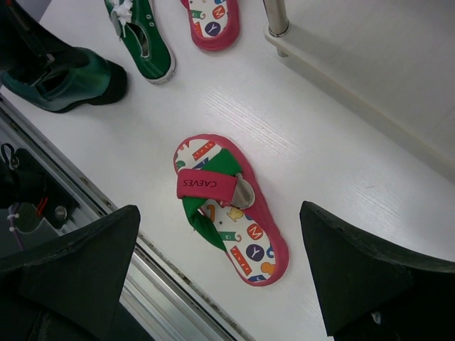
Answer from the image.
How far are the fingers' ends from the green sneaker @ (131, 15)? Measure in centimetres.
=> 44 cm
How far are the fingers' ends from the flip-flop @ (249, 237)? Measure in centimetres.
=> 27 cm
